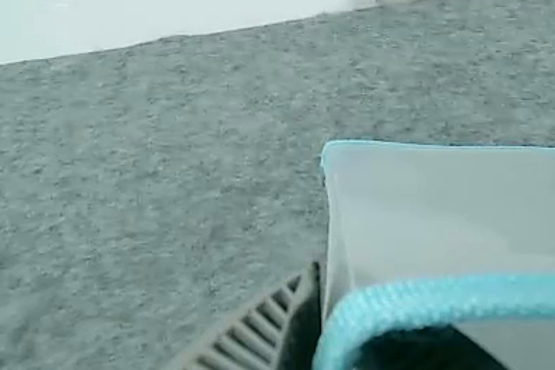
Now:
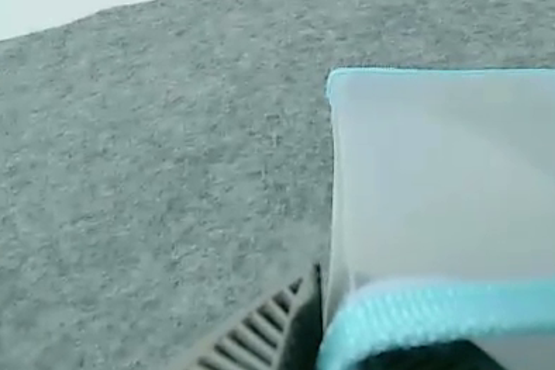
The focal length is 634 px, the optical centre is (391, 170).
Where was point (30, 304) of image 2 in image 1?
[69, 314]
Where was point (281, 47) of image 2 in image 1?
[333, 91]
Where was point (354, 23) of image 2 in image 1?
[406, 76]
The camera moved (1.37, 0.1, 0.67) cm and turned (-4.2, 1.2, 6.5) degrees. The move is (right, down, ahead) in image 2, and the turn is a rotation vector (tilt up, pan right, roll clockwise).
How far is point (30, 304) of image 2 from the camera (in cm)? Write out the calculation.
In image 1: (69, 314)
Lens distortion: small
With the camera's turn undone = (69, 314) rotated by (4.2, -1.2, -6.5) degrees = (73, 303)
Parallax in x = 73 - 30 = 43 px
Pixels from centre = 73 - 391 = -318 px
Depth = (focal length * move right - pixels from centre * move ahead) / parallax = (634 * 1.37 - (-318) * 0.67) / 43 = (868.58 - (-213.06)) / 43 = 1081.64 / 43 = 25.2 cm
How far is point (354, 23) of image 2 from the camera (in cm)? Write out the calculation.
In image 1: (406, 76)
Lens distortion: small
With the camera's turn undone = (406, 76) rotated by (4.2, -1.2, -6.5) degrees = (379, 28)
Parallax in x = 379 - 354 = 25 px
Pixels from centre = 379 - 391 = -12 px
Depth = (focal length * move right - pixels from centre * move ahead) / parallax = (634 * 1.37 - (-12) * 0.67) / 25 = (868.58 - (-8.04)) / 25 = 876.62 / 25 = 35.1 cm
